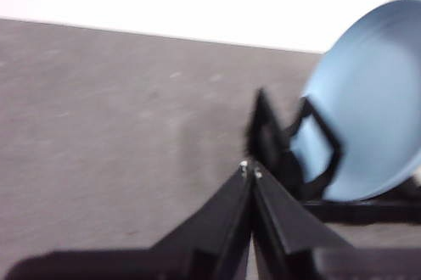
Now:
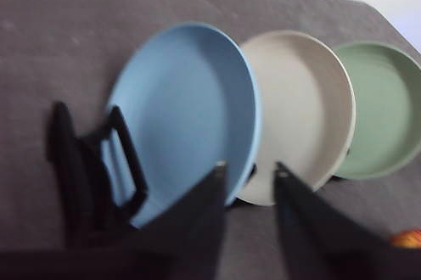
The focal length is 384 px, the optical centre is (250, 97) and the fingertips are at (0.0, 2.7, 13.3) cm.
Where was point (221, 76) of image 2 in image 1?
[418, 53]
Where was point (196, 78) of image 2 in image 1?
[390, 61]
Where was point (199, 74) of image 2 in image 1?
[392, 59]
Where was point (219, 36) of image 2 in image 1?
[419, 6]
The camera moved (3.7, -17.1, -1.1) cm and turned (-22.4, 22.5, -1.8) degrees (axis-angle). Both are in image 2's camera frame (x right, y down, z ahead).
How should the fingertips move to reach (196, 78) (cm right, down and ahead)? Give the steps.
In image 1: (390, 61)
Lens distortion: small
Corrected for the turn = (390, 61) rotated by (22.4, -22.5, 1.8) degrees = (242, -96)
Disparity in y = -96 − 78 = -174 px
Pixels from centre = -96 − 97 = -193 px
Depth = (focal length × move down − pixels from centre × move ahead) / disparity = (384 × (-17.1) − (-193) × (-1.1)) / (-174) = (-6566.4 − 212.3) / (-174) = -6778.7 / (-174) = 39.0 cm
Right of the camera = (x − centre x) × depth / focal length = (196 − 250) × 39.0 / 384 = -5.5 cm
Down from the camera = (y − centre y) × depth / focal length = (78 − 97) × 39.0 / 384 = -1.9 cm
Offset = (right, down, depth) − fingertips = (-5.5, -1.9, 39.0) − (0.0, 2.7, 13.3) = (-5.5, -4.6, 25.7) cm
If I closed now, would that point be between the fingertips? no
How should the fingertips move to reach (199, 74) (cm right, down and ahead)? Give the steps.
In image 1: (392, 59)
Lens distortion: small
Corrected for the turn = (392, 59) rotated by (22.4, -22.5, 1.8) degrees = (244, -98)
Disparity in y = -98 − 74 = -172 px
Pixels from centre = -98 − 97 = -195 px
Depth = (focal length × move down − pixels from centre × move ahead) / disparity = (384 × (-17.1) − (-195) × (-1.1)) / (-172) = (-6566.4 − 214.5) / (-172) = -6780.9 / (-172) = 39.4 cm
Right of the camera = (x − centre x) × depth / focal length = (199 − 250) × 39.4 / 384 = -5.2 cm
Down from the camera = (y − centre y) × depth / focal length = (74 − 97) × 39.4 / 384 = -2.4 cm
Offset = (right, down, depth) − fingertips = (-5.2, -2.4, 39.4) − (0.0, 2.7, 13.3) = (-5.2, -5.1, 26.1) cm
If I closed now, would that point be between the fingertips? no
